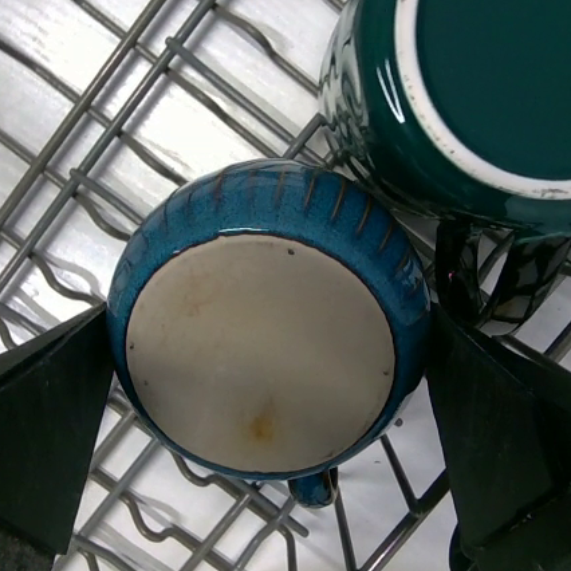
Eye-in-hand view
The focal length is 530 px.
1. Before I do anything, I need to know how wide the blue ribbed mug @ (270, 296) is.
From the image, the width of the blue ribbed mug @ (270, 296) is estimated at 7.2 cm.
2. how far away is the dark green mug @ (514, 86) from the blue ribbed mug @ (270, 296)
The actual distance between the blue ribbed mug @ (270, 296) and the dark green mug @ (514, 86) is close to 6.5 cm.
